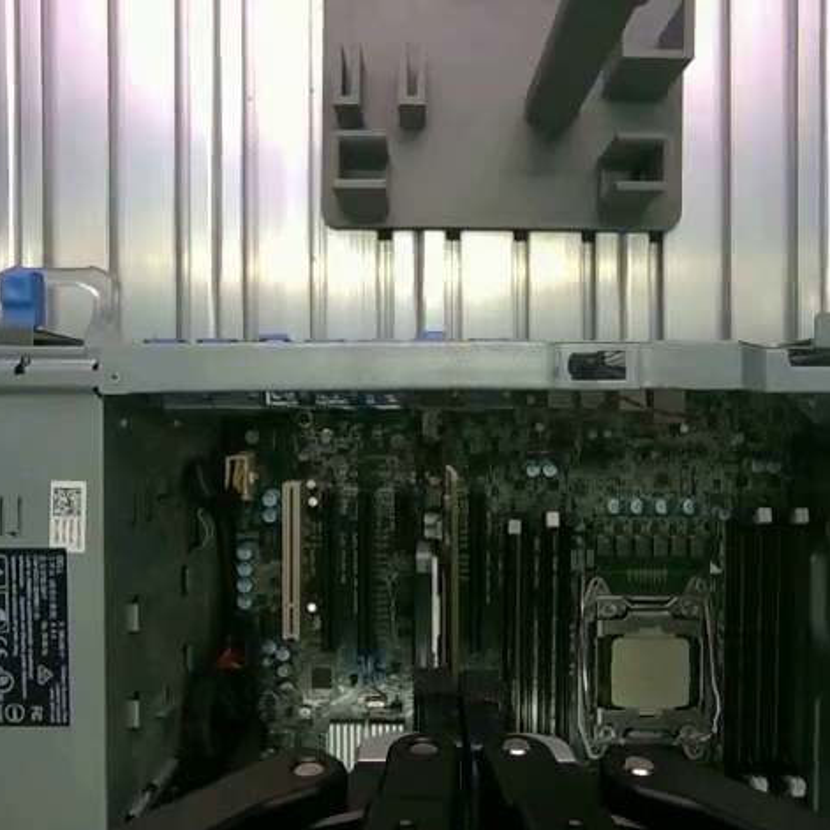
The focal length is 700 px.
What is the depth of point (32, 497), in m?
0.246
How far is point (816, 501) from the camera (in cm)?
38.4
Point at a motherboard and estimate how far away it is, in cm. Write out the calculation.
Pixel: (529, 538)
Edges: (229, 580), (731, 575)
Size in pixels = √((731 − 229)² + (580 − 575)²) = 502 px
Actual size ≈ 28.1 cm
Distance = focal length × actual size / size in pixels = 700 × 28.1 / 502 = 39.2 cm
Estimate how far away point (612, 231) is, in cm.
40.7
